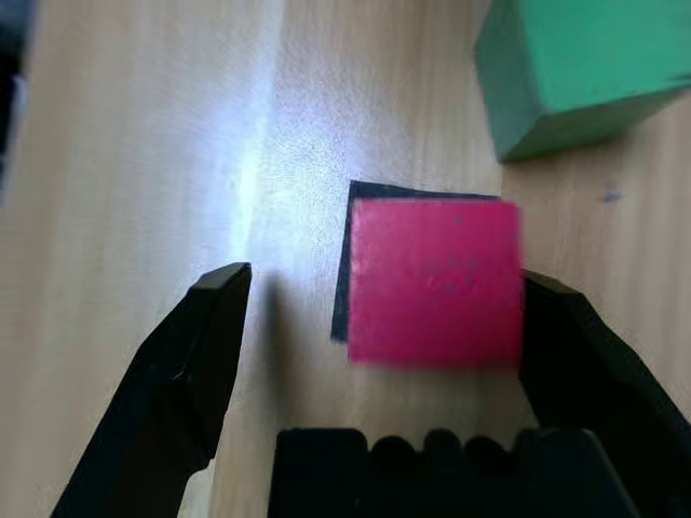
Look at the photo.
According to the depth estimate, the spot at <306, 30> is 15.6 centimeters from the camera.
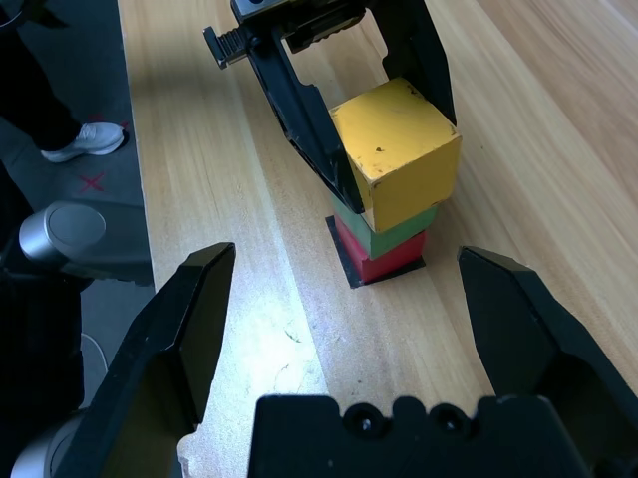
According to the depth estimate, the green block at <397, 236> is 20.4 centimeters from the camera.
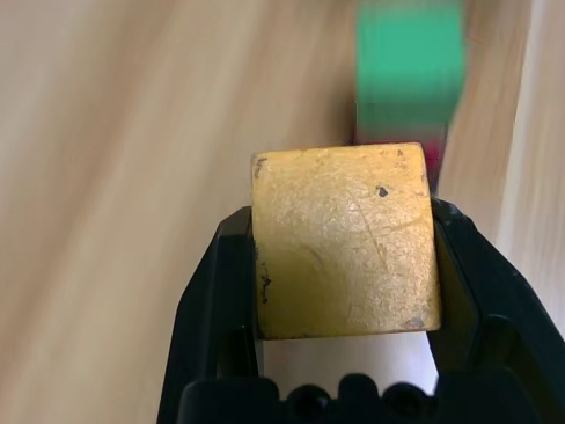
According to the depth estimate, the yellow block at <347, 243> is 10.2 centimeters from the camera.
